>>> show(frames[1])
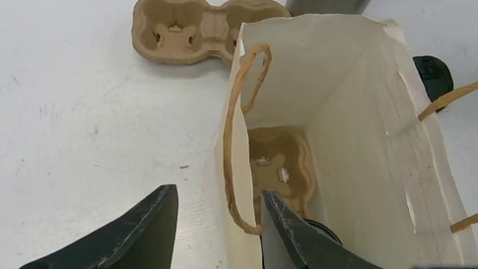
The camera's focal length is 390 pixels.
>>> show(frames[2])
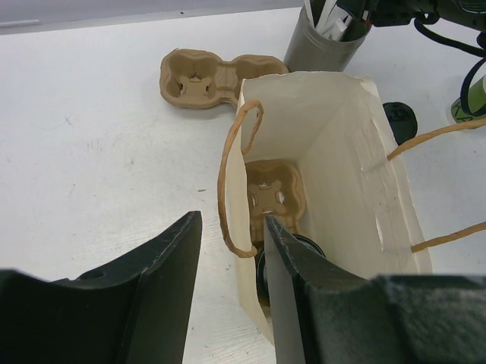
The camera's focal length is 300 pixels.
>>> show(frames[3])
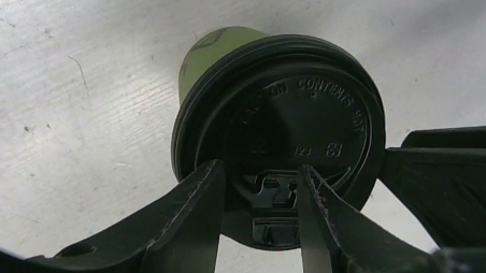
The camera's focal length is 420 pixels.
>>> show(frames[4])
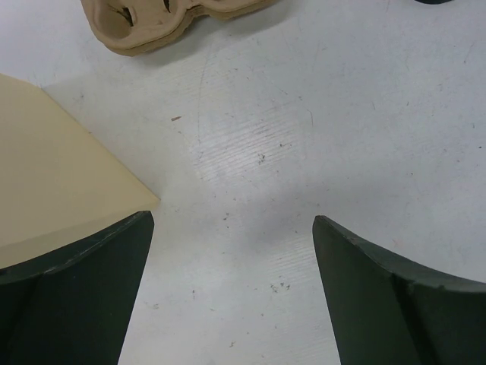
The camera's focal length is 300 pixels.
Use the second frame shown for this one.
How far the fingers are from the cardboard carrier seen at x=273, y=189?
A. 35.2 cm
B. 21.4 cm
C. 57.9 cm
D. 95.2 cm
A
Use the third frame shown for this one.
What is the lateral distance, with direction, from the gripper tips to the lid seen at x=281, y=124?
right by 0.8 cm
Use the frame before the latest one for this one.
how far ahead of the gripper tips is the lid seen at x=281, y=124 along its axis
1.7 cm
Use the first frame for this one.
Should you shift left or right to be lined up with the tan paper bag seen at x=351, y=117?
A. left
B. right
B
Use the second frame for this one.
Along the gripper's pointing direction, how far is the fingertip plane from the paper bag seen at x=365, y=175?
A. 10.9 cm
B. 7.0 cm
A
